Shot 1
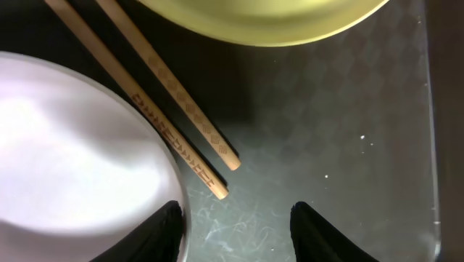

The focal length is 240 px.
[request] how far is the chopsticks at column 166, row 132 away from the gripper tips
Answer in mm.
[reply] 55 millimetres
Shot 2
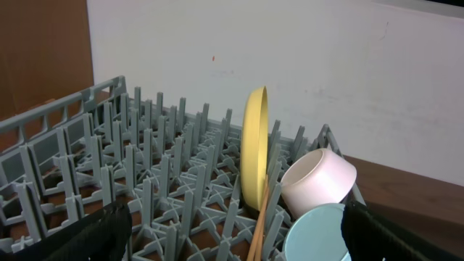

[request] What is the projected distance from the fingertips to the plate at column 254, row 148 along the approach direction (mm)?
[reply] 165 millimetres
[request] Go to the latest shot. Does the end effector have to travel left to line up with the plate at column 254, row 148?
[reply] no
